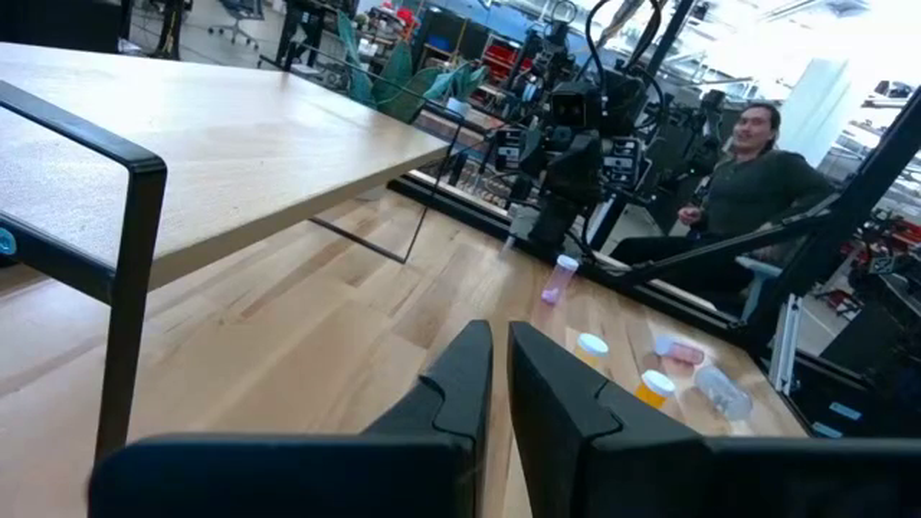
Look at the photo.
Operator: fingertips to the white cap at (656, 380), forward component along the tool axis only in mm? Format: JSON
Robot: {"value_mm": 239}
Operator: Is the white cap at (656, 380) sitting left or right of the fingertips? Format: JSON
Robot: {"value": "right"}
